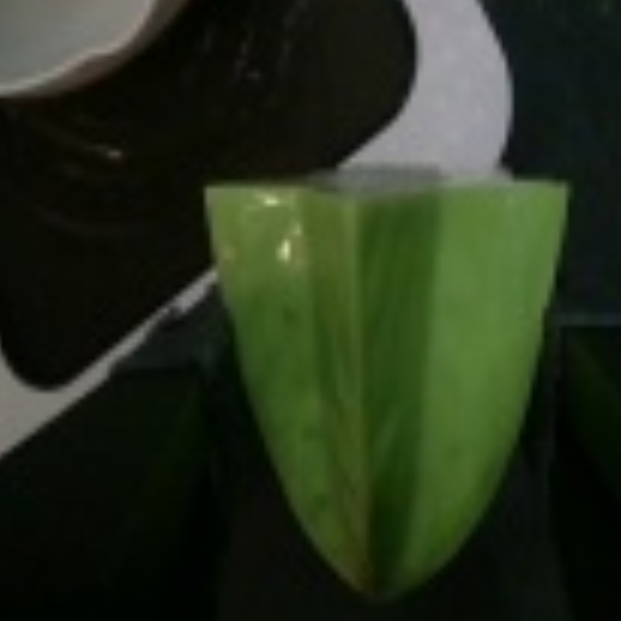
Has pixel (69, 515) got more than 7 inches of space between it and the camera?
No.
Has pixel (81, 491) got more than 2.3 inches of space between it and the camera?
Yes.
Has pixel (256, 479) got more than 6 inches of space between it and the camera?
Yes.
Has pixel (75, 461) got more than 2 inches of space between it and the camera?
Yes.
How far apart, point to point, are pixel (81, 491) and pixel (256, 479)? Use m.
0.168 metres.
